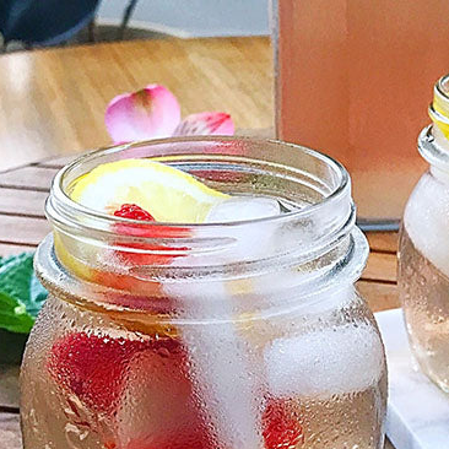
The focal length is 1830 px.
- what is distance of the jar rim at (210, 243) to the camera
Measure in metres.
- 0.407 metres
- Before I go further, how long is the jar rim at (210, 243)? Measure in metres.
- 0.071 metres
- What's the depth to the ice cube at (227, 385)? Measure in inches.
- 16.3 inches
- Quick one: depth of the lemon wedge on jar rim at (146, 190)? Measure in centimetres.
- 43.7 centimetres
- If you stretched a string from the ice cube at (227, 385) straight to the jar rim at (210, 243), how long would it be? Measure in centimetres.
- 3.3 centimetres
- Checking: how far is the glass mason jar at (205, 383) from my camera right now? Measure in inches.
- 16.2 inches
